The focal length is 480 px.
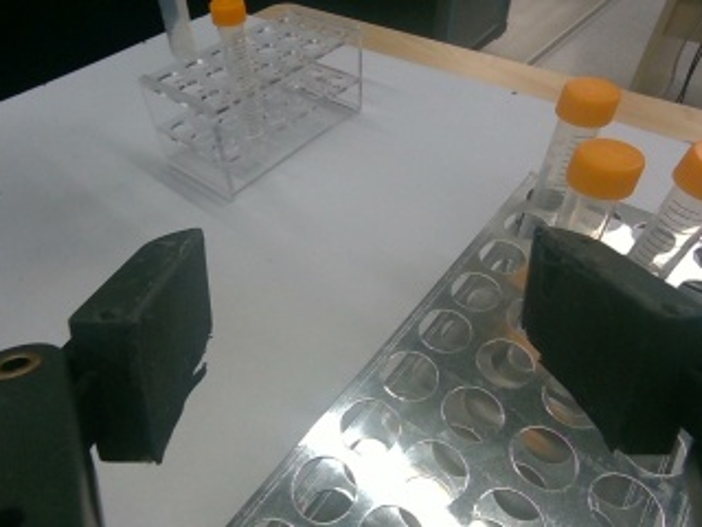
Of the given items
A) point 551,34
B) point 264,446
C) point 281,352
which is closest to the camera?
point 264,446

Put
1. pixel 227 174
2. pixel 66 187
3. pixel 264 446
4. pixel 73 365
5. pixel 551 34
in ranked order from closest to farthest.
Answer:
pixel 73 365 → pixel 264 446 → pixel 227 174 → pixel 66 187 → pixel 551 34

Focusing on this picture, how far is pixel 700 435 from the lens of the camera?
7.0cm

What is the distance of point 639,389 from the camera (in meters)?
0.074

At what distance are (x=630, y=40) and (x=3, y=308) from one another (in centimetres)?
254.9

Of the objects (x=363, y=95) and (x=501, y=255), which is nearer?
(x=501, y=255)

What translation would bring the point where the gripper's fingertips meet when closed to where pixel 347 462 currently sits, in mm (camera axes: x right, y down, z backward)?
(-6, 53, -31)

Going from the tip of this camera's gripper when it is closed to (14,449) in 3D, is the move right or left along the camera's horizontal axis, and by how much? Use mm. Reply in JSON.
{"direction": "left", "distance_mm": 42}

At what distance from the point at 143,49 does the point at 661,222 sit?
0.551m

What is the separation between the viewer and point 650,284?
0.258ft

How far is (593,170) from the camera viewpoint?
5.91 inches

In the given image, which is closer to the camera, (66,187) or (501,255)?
(501,255)

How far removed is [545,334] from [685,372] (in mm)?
27

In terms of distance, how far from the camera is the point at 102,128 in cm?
41.9

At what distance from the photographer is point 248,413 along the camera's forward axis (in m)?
0.235

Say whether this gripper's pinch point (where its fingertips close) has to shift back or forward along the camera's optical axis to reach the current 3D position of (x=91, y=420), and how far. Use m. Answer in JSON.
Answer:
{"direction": "back", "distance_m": 0.041}

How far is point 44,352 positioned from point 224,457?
0.171m

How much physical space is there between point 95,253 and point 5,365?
10.80 inches

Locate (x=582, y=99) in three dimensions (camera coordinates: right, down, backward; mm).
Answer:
(87, -61, -181)

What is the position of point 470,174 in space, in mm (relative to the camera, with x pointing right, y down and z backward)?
(89, -66, -359)

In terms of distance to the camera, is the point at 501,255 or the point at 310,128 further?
the point at 310,128

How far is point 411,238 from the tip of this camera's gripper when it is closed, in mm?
206

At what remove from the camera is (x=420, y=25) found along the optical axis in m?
1.543

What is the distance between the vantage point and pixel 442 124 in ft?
1.333

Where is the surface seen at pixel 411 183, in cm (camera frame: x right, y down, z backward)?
(4.4, -5.9, -35.3)

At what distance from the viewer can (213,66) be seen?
0.341 meters

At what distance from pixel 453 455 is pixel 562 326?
0.071 metres
